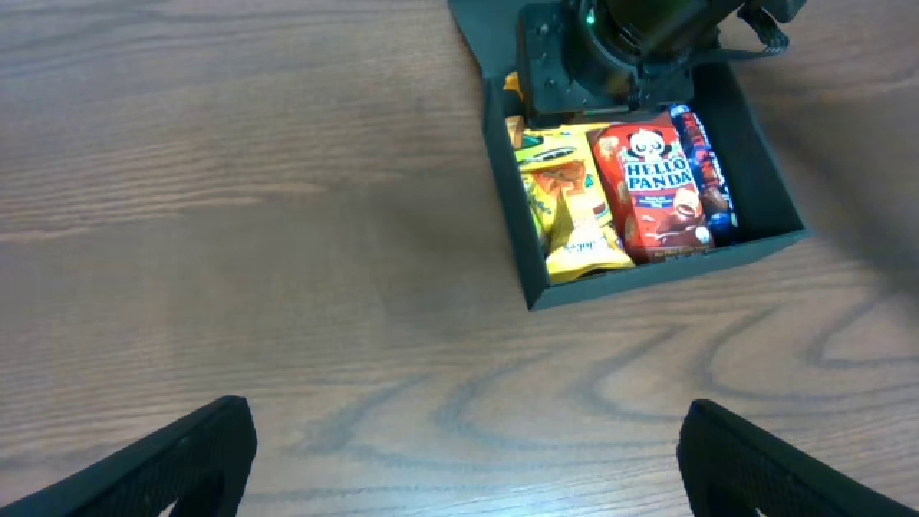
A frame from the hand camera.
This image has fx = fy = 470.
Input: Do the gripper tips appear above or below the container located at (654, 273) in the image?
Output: below
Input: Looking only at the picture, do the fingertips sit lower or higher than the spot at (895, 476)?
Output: higher
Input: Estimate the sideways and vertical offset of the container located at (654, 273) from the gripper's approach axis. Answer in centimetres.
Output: 13.5 right, 8.1 down
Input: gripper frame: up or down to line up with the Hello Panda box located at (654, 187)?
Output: down
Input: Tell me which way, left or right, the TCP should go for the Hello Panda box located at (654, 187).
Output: right
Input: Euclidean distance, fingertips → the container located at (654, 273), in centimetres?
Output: 27.0
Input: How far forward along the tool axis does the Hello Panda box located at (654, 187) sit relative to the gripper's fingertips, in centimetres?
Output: 28.8
